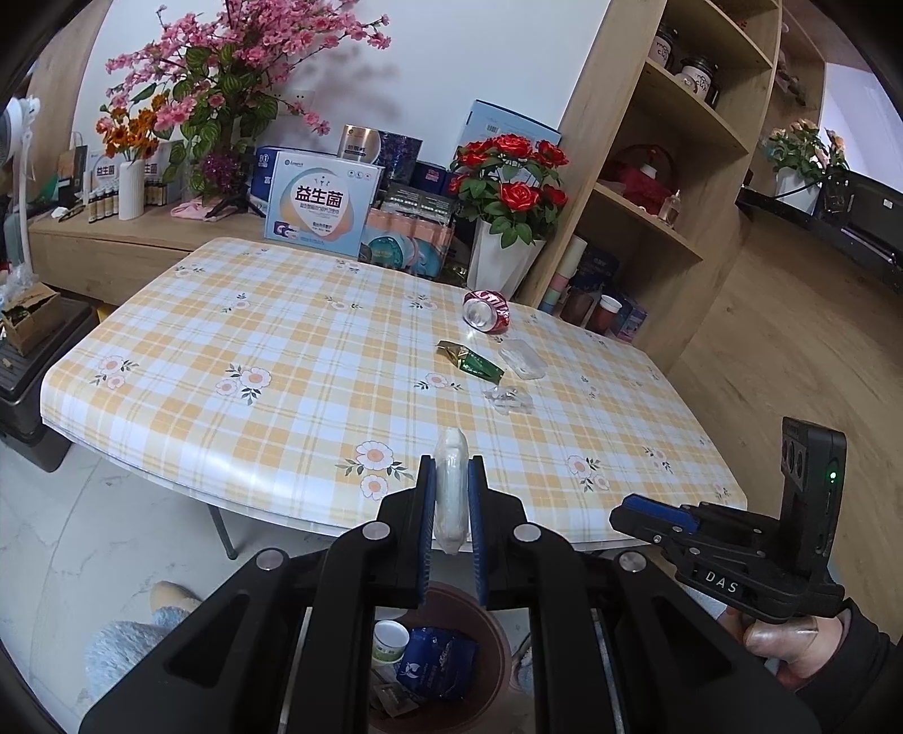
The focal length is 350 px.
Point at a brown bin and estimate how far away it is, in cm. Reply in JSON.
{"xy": [485, 621], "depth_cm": 43.9}
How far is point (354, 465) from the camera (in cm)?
32.6
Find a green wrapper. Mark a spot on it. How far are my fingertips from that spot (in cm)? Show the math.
Where the fingertips would meet: pixel (448, 466), depth ≈ 13.1 cm
Green wrapper: pixel (470, 362), depth ≈ 52.1 cm
Ahead = object depth - fingertip depth = 52.1 - 13.1 = 39.0 cm
Right of the fingertips ≈ 3.3 cm
Down from the fingertips ≈ -5.5 cm
Total distance = √(ahead² + right² + down²) = √(39.0² + 3.3² + (-5.5)²) = 39.5 cm
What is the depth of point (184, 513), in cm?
58.4
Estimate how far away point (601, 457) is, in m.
0.46
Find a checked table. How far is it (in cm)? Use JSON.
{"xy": [282, 367], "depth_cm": 39.5}
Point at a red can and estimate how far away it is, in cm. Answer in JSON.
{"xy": [486, 309], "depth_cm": 61.3}
